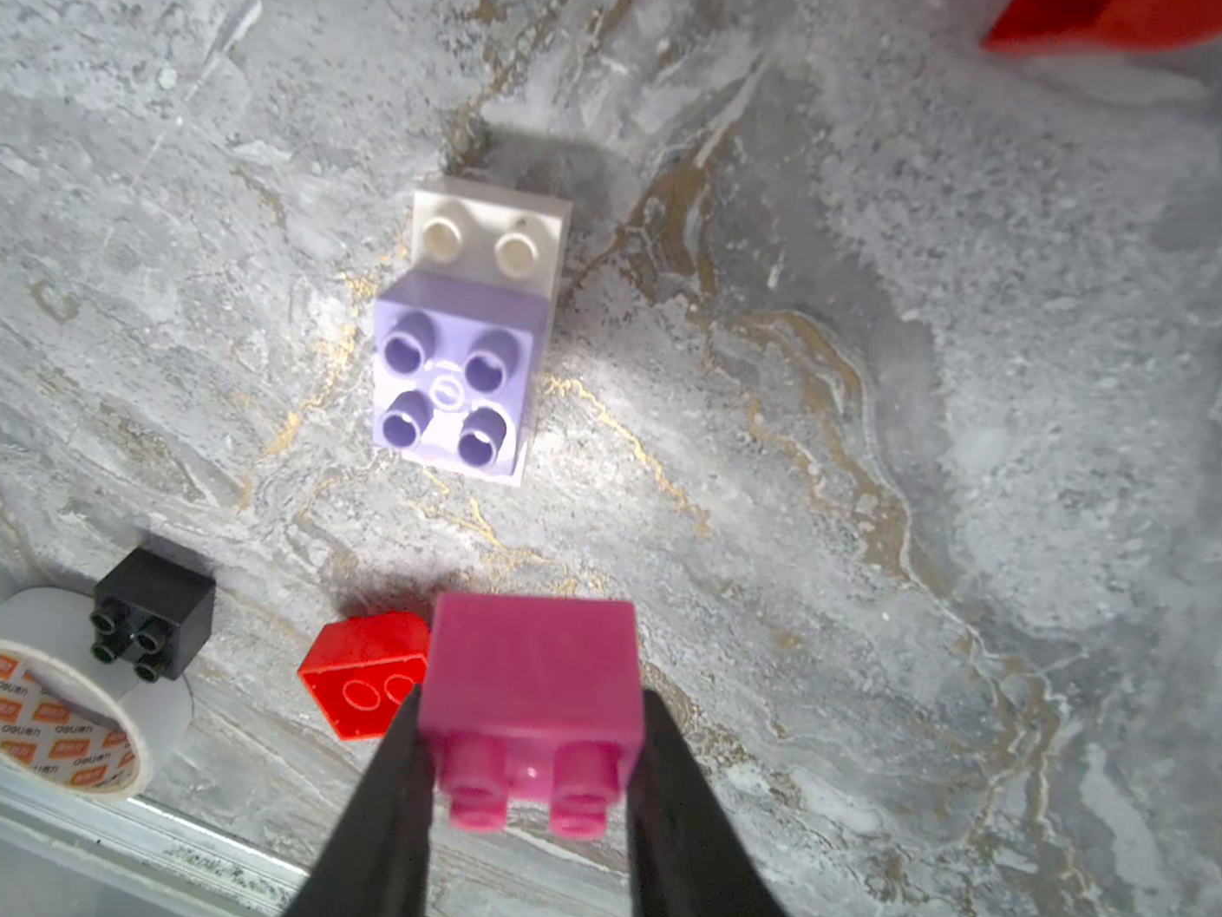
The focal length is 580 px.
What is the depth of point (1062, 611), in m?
0.158
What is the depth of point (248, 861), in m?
0.296
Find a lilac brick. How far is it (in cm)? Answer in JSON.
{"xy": [460, 335], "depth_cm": 11.1}
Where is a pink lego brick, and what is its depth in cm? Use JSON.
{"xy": [530, 715], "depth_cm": 8.0}
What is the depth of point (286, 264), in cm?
15.3
